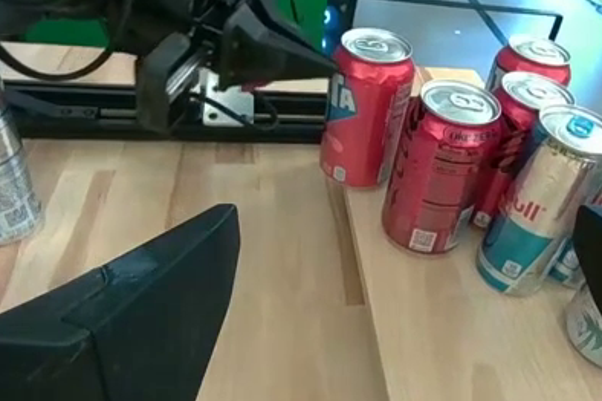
1. Would the Coca-Cola can near (448, 140) remain out of reach after the fingertips travel 14 cm straight toward it? True or false?
true
2. If the robot moves its gripper to the right, does the gripper move away from the Coke Zero can near (526, 91)? True or false?
false
3. Picture the gripper moving 36 cm forward the way it points: would its fingertips end up past the Coke Zero can near (526, 91)? True or false?
true
